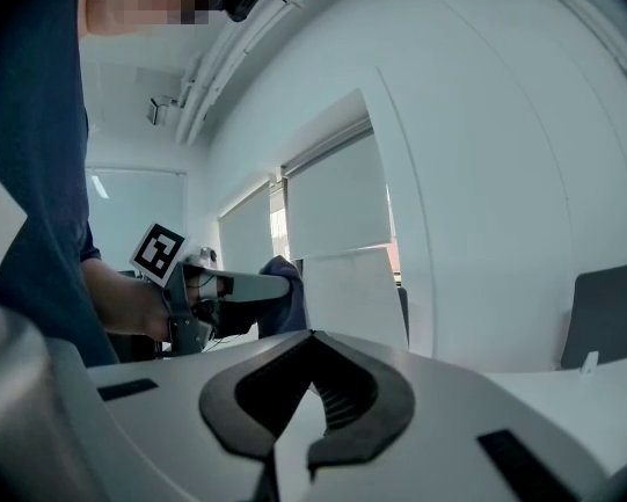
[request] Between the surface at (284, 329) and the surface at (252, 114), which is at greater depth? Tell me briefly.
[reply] The surface at (252, 114) is the more distant one.
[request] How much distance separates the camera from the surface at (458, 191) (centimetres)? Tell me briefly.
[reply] Somewhere near 39.1 cm.
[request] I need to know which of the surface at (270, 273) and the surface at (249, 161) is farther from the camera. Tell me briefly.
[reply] Probably the surface at (249, 161).
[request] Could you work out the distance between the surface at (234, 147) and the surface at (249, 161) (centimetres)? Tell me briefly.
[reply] 42.9 cm or so.
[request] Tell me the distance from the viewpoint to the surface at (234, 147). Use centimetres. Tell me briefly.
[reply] I'd estimate 138.0 cm.
